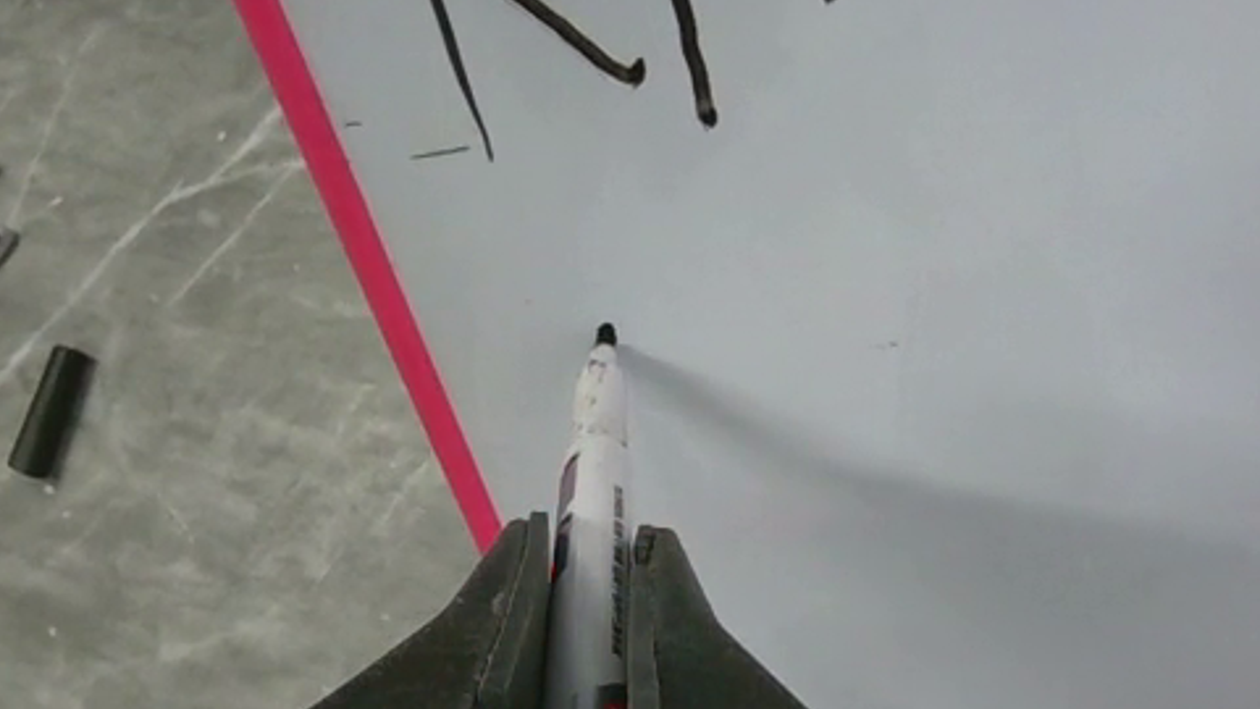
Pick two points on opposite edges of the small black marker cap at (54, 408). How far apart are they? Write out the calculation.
Actual size ~ 4.2 cm
Edges: (27, 477), (78, 351)
Size in the image = sqrt((78 - 27)**2 + (477 - 351)**2) = 136 px
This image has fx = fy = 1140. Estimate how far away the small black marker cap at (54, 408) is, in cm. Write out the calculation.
Distance from the camera = focal length * actual size / size in the image = 1140 * 4.2 / 136 = 35.2 cm
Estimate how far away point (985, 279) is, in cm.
18.2
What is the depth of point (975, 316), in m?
0.19
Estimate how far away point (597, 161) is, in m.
0.17
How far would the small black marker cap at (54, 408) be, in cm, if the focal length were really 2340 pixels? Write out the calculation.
Distance from the camera = focal length * actual size / size in the image = 2340 * 4.2 / 136 = 72.3 cm
